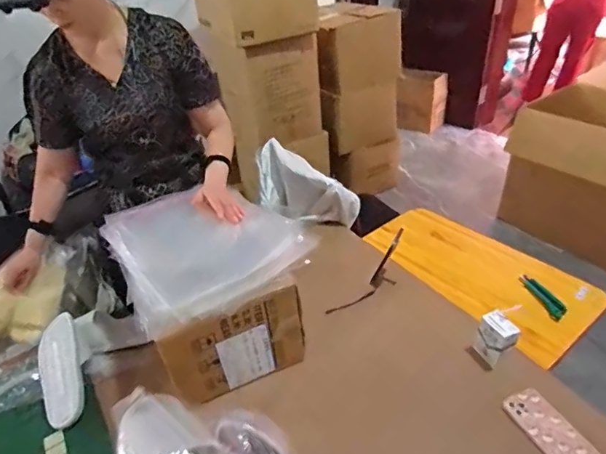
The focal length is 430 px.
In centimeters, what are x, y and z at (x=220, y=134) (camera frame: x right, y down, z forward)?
(-22.4, -25.0, 114.7)

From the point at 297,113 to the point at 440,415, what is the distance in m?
1.417

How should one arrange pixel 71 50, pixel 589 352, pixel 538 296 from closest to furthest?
pixel 71 50, pixel 538 296, pixel 589 352

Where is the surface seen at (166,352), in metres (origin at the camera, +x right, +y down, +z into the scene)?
(-0.240, 0.220, 0.733)

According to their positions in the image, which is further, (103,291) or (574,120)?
(574,120)

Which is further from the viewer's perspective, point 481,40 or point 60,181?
point 481,40

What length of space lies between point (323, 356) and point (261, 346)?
12.66 inches

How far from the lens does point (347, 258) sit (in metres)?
1.187

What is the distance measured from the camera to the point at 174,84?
1032 millimetres

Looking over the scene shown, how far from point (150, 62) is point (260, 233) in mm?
496

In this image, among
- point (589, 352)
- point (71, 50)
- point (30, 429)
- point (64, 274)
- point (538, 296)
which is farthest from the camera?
point (589, 352)

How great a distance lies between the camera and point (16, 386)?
0.903 m

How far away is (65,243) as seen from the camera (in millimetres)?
1156

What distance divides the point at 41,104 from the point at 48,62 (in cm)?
10.3

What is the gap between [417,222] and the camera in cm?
124.9

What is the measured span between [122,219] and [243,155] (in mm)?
1149

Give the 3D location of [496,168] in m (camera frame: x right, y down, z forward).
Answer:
(0.947, -0.285, 2.179)

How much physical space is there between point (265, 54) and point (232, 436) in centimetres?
158.3

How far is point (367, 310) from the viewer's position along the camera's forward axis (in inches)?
44.64

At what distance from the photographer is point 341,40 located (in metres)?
2.111

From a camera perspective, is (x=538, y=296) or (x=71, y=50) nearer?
(x=71, y=50)

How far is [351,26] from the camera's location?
2.082 metres

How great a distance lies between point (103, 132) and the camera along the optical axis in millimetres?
1031
